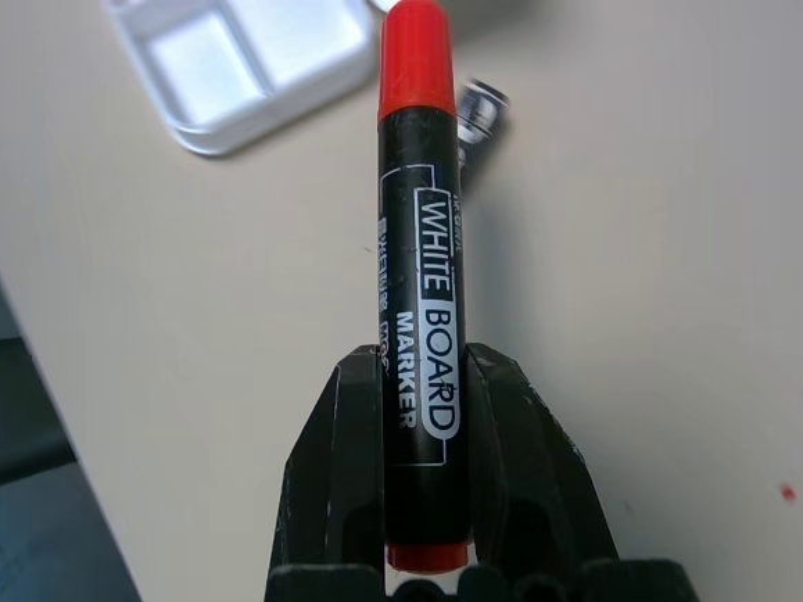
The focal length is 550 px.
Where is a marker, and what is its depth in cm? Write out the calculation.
Pixel: (419, 222)
Opposite edges: (379, 287), (462, 285)
Size in pixels = sqrt((462 - 379)**2 + (287 - 285)**2) = 83 px
True size ~ 1.7 cm
Depth = focal length * true size / size in pixels = 550 * 1.7 / 83 = 11.3 cm
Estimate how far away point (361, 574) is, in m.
0.062
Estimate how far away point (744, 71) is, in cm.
20.3
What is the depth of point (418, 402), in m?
0.104
